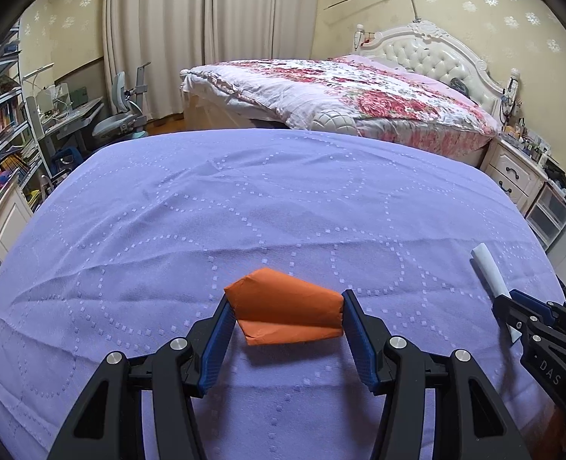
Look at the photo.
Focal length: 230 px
Depth-wise, how much farther is the orange paper @ 284,308 than point 438,363?
a) 43 mm
b) 89 mm
a
Depth-wise, how much farther is point 97,182 than point 293,334?
a) 237 mm
b) 137 mm
c) 411 mm
d) 79 mm
b
Depth-wise, how much farther is point 344,161 than point 403,201?
a) 33 mm
b) 50 mm
b
Depth-wise, how much farther is point 186,236 than point 248,424?
a) 58 mm
b) 38 mm
c) 89 mm
c
How far from the orange paper @ 284,308 is point 97,182?
a) 141 mm
b) 309 mm
c) 1470 mm
d) 673 mm
b
